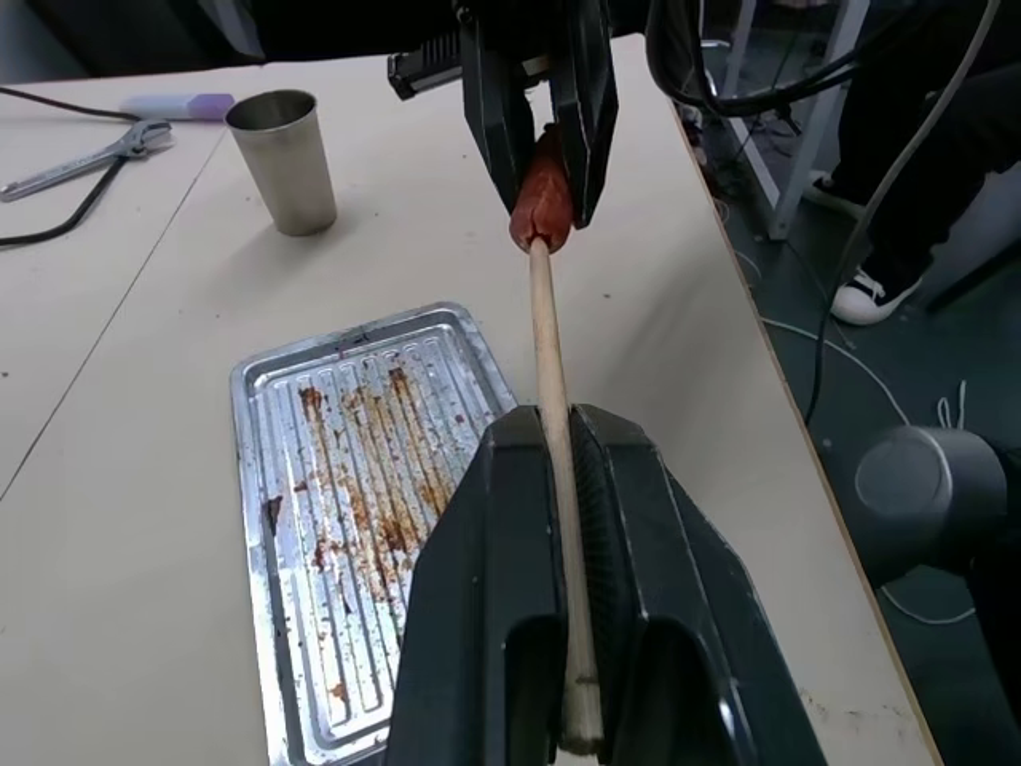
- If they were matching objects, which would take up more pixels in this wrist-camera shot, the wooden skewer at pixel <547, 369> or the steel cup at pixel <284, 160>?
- The wooden skewer.
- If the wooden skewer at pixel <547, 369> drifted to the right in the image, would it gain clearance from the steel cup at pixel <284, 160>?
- Yes.
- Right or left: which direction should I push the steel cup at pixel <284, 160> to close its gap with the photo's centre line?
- Right.
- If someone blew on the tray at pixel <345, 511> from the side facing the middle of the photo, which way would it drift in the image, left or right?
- Left.
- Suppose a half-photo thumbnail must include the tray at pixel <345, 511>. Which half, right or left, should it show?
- Left.
